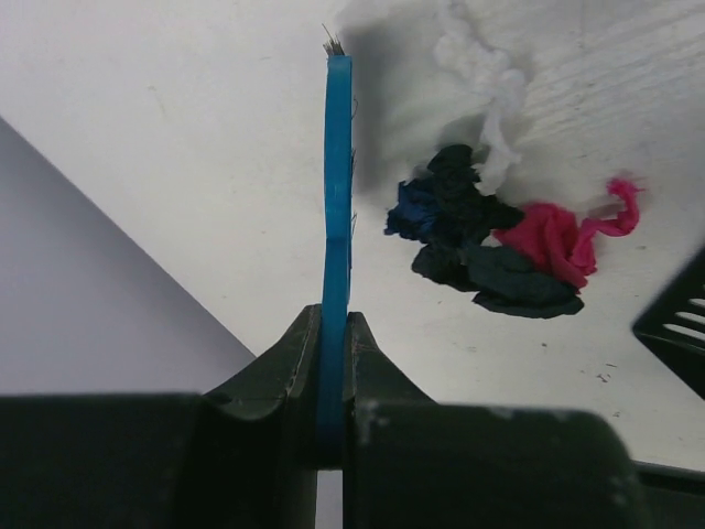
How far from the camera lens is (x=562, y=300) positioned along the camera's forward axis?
195mm

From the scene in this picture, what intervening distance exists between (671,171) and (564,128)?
1.72 inches

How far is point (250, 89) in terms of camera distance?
0.229 meters

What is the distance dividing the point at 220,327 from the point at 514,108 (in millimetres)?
446

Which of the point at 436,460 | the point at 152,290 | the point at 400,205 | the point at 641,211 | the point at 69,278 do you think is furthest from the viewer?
the point at 152,290

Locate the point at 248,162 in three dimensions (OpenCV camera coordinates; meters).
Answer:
(-0.064, -0.067, 0.271)

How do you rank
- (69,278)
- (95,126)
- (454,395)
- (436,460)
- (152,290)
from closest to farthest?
1. (436,460)
2. (95,126)
3. (454,395)
4. (69,278)
5. (152,290)

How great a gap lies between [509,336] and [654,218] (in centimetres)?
12.3

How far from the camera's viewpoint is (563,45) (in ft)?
0.503

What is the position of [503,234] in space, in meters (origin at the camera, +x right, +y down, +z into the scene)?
(0.074, -0.017, 0.208)

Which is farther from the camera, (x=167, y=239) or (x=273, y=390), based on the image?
(x=167, y=239)

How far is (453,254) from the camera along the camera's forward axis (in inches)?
8.51

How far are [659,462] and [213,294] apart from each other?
1.324 feet

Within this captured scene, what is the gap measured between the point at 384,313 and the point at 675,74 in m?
0.225

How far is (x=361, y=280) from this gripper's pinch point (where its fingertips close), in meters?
0.161

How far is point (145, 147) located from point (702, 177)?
318mm

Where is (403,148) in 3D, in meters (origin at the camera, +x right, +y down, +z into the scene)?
(0.026, -0.060, 0.214)

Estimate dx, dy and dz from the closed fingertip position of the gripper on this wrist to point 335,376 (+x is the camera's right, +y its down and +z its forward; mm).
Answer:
(1, 11, -33)

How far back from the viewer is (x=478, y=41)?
16.4 cm

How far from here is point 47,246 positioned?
1.411 feet

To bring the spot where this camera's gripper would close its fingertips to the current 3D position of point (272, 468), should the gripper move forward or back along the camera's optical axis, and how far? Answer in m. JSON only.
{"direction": "back", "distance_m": 0.086}

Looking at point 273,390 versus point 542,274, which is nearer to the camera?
point 273,390

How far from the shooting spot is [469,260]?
0.204m

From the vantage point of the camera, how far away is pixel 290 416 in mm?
76

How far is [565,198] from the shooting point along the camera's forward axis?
0.196 meters

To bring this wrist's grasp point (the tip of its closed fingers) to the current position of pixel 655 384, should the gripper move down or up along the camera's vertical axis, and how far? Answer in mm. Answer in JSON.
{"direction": "down", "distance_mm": 51}

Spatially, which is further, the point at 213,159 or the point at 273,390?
the point at 213,159
